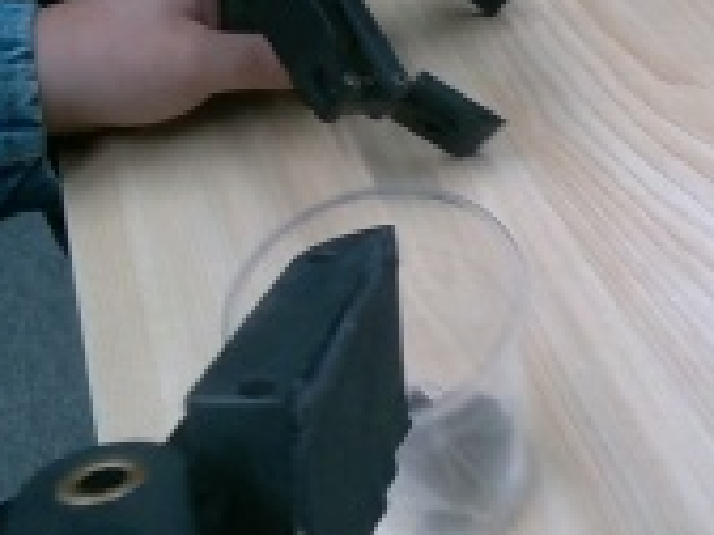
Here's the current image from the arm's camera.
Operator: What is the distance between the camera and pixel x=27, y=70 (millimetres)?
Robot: 375 mm.
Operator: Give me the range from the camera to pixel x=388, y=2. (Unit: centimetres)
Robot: 45.4 cm.
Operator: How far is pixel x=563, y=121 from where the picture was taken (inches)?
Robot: 14.7 in.
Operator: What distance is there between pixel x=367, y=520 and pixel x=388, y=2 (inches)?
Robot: 15.8 in.
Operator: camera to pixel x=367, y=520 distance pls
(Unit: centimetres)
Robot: 8.4 cm.
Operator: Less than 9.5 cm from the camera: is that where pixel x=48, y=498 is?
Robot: Yes.
